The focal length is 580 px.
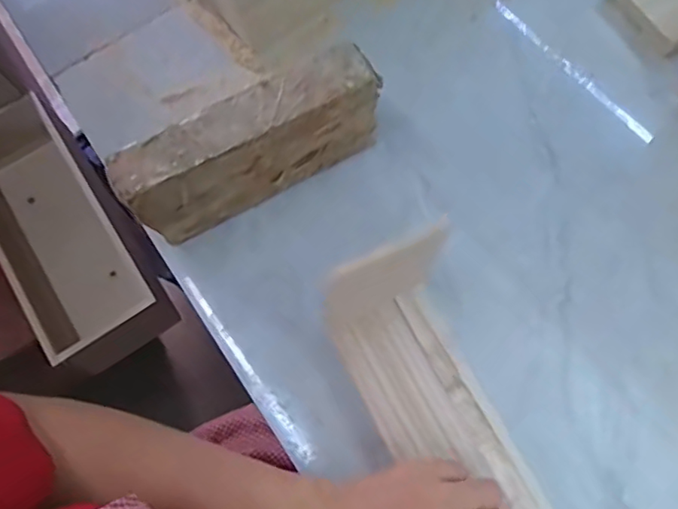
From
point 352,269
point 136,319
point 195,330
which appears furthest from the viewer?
point 195,330

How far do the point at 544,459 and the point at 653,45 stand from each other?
1.279 ft

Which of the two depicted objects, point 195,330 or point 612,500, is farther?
point 195,330

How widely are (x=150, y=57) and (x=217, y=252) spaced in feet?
0.804

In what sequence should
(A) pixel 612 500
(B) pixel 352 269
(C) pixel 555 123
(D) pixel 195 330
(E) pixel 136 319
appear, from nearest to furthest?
(B) pixel 352 269 → (A) pixel 612 500 → (C) pixel 555 123 → (E) pixel 136 319 → (D) pixel 195 330

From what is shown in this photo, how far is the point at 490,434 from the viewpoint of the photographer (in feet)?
1.418

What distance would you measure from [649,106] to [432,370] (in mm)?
322

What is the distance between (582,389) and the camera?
0.446 m

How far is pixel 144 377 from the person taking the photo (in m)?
1.146

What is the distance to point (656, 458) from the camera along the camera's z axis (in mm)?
428

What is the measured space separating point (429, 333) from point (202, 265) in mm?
205

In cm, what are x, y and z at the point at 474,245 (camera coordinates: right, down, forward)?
(11.3, -0.8, 47.9)

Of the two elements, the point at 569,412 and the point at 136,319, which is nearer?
the point at 569,412

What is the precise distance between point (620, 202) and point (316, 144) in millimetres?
267

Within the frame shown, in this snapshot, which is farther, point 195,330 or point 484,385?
point 195,330

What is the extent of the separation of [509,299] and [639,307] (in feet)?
0.354

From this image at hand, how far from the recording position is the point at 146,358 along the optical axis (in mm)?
1129

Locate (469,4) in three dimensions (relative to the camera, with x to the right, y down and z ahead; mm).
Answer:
(129, -247, 567)

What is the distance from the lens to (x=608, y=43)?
1.793 feet

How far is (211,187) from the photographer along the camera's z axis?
459 millimetres

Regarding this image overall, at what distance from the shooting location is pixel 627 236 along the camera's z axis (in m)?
0.482

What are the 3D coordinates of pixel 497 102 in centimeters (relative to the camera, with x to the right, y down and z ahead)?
(14.7, -14.1, 53.1)

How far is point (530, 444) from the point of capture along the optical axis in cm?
43.2
